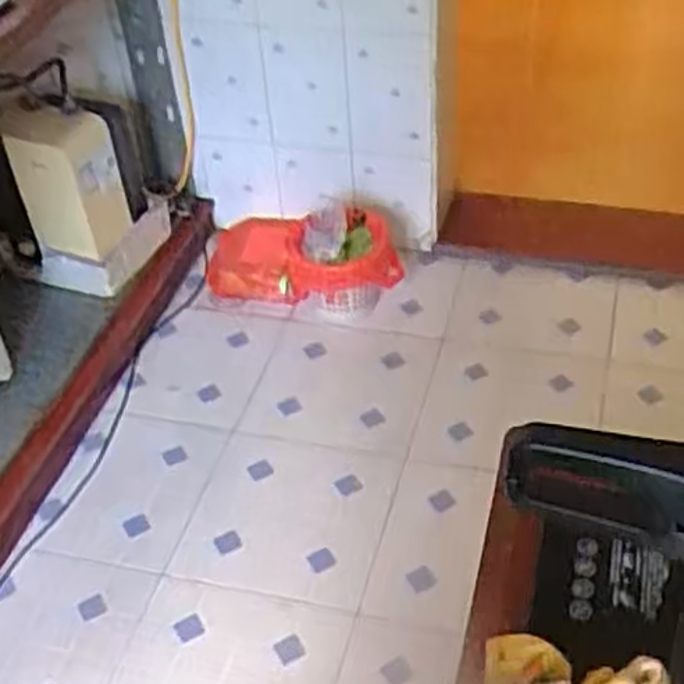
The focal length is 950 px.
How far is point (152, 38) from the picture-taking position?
205.3 cm

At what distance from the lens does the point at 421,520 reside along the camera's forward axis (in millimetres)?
1715

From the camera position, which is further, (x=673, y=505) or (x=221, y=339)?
(x=221, y=339)

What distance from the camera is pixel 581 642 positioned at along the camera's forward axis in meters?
0.71

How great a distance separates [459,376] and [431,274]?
0.33 meters

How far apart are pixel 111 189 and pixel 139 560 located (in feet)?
2.50

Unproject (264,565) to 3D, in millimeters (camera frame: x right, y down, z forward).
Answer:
(-137, 399, 1682)

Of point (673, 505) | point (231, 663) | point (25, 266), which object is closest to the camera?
point (673, 505)

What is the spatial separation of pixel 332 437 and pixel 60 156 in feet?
2.46

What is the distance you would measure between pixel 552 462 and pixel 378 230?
1607mm

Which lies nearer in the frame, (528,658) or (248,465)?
(528,658)

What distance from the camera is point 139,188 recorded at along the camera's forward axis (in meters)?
2.09

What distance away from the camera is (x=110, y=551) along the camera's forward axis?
173.5 centimetres

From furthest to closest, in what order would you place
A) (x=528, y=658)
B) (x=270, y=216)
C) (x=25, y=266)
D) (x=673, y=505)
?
1. (x=270, y=216)
2. (x=25, y=266)
3. (x=528, y=658)
4. (x=673, y=505)

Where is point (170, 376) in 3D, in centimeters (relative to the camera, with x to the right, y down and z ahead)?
(-37.4, 7.6, 208.6)

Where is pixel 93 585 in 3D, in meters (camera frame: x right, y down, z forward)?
(-0.438, 0.432, 1.673)

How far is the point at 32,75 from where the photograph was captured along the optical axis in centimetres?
196.8

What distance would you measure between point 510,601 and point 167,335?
155.1 centimetres

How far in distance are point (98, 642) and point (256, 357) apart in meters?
0.71

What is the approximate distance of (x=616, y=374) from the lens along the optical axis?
1.85 m

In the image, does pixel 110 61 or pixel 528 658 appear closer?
pixel 528 658

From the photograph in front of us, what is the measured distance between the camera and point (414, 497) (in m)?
1.76

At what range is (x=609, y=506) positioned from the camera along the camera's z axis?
0.55 m
